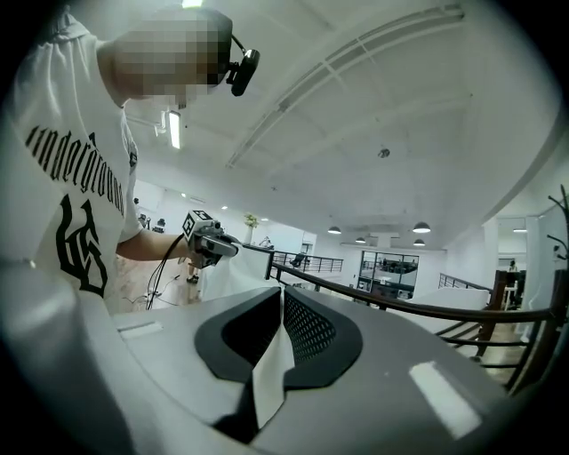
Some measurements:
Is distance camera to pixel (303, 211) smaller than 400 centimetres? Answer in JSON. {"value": false}
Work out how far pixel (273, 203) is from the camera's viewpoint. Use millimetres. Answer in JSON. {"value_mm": 5085}
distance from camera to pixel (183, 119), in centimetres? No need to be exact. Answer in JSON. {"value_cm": 218}
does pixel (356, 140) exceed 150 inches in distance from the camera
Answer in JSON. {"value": false}
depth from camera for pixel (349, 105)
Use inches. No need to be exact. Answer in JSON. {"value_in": 67}
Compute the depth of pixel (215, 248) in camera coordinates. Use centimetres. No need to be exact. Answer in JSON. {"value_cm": 31}
